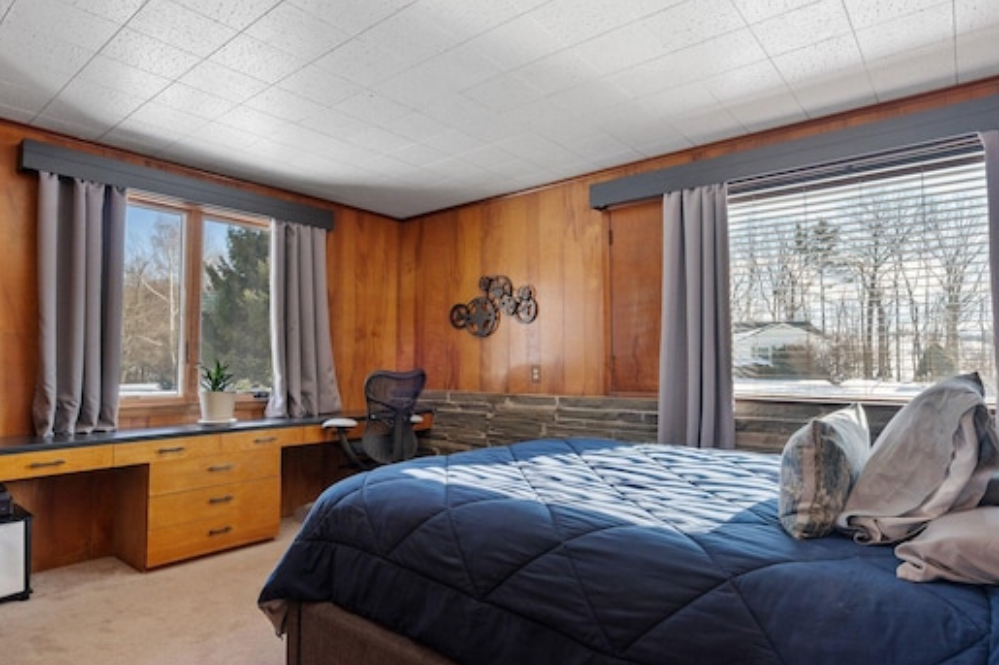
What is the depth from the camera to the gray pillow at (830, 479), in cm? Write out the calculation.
Edge pixels: (857, 404), (794, 538)
Real size across the view ≈ 35.2 cm
Size in pixels = √((857 − 794)² + (538 − 404)²) = 148 px
Focal length ≈ 600 px
Depth = focal length × real size ÷ size in pixels = 600 × 35.2 ÷ 148 = 142.7 cm
